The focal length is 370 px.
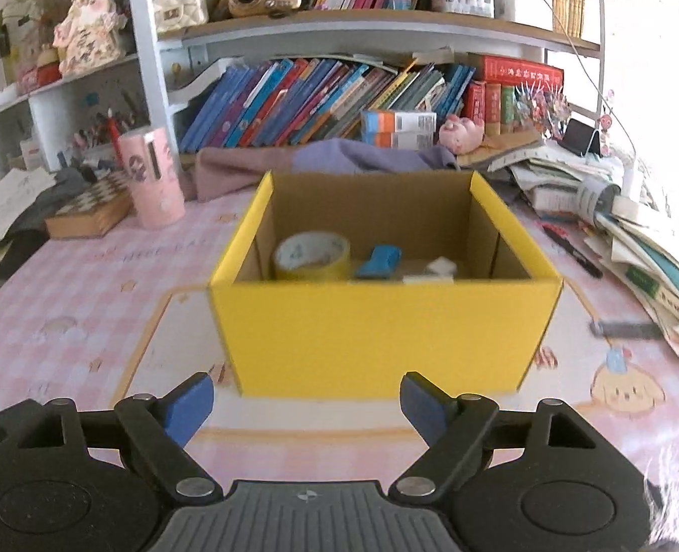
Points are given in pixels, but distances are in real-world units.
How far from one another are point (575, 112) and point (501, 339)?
75.8 cm

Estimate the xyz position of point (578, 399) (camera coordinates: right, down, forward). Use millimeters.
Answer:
(227, 111, 286)

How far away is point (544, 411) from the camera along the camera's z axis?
0.255 ft

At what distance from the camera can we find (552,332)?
35.9 cm

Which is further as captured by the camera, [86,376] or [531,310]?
[86,376]

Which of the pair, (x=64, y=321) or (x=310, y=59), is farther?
(x=310, y=59)

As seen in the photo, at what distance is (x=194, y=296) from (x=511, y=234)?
35.2 cm

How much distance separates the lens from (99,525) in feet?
0.12

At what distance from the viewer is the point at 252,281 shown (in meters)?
0.33

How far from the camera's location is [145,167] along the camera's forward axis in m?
0.51

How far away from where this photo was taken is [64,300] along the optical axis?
42.1 centimetres

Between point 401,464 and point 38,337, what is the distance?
444mm

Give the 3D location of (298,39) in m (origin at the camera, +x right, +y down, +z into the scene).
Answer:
(-0.090, -0.602, 0.813)

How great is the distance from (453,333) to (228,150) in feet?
1.94

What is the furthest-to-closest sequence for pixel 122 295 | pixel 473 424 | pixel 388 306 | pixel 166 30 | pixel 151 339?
pixel 166 30 > pixel 122 295 > pixel 151 339 > pixel 388 306 > pixel 473 424

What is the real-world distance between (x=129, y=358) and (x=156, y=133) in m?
0.36

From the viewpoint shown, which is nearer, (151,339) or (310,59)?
(151,339)

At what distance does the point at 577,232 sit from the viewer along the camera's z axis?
0.54 m

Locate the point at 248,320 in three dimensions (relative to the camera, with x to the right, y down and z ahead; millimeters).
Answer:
(-62, 30, 251)

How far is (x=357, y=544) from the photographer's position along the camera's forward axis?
42 millimetres

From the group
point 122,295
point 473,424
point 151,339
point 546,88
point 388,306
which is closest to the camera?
point 473,424

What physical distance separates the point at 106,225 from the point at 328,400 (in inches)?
20.84

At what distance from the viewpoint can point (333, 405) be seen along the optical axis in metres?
0.30
